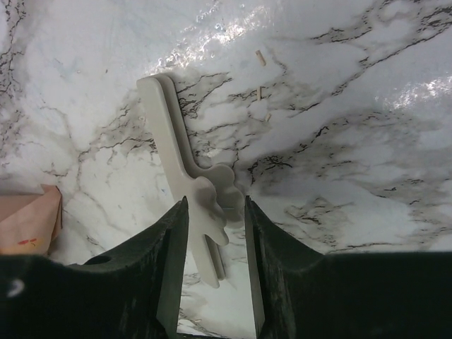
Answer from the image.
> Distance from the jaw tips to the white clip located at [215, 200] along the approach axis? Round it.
1cm
